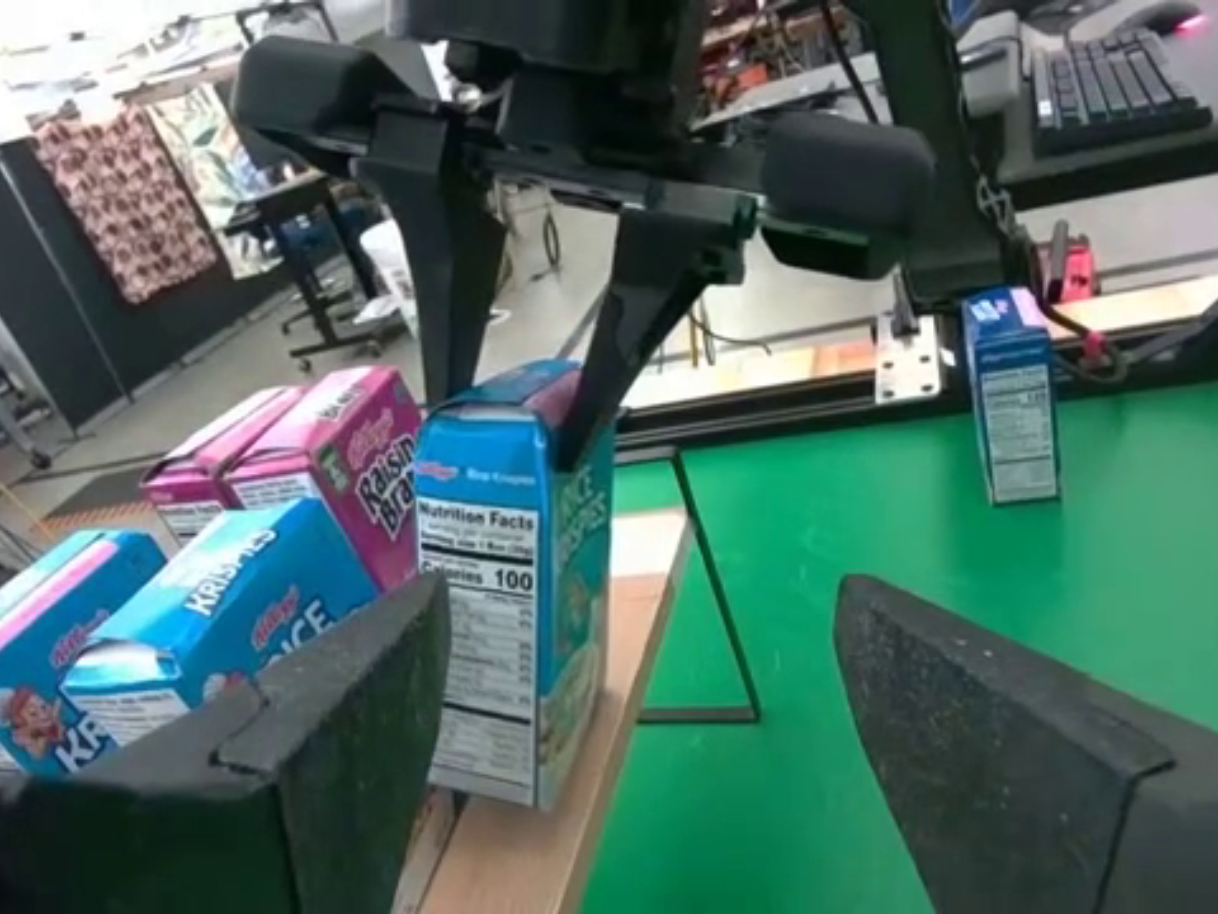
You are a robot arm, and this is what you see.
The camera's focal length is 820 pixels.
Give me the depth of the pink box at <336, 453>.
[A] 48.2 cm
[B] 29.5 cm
B
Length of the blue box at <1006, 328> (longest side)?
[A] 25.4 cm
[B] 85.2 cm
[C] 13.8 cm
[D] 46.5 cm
C
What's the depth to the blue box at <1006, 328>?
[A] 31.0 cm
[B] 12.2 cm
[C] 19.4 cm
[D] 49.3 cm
D
